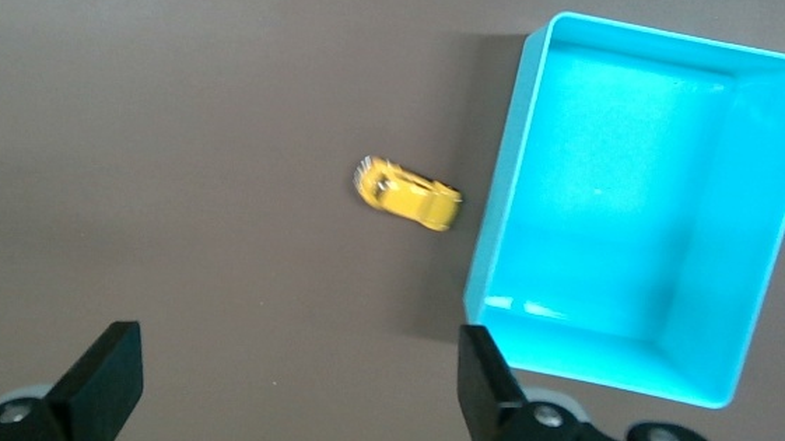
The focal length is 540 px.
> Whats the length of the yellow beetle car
I'd say 114 mm.
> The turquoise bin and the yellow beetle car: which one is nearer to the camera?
The turquoise bin sits closer.
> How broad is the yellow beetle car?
That'd be about 45 mm.
